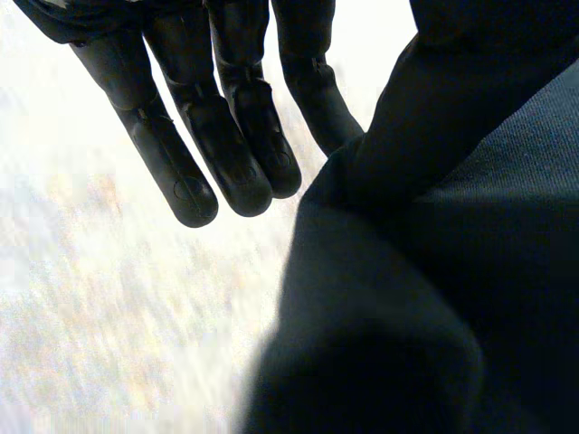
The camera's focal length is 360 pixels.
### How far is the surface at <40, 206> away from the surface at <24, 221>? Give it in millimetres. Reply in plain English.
My estimate is 25 mm.

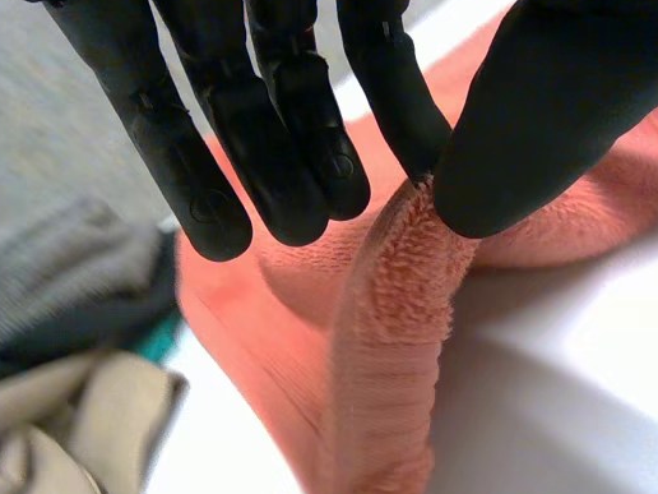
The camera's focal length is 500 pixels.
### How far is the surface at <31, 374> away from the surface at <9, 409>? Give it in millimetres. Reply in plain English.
My estimate is 24 mm.

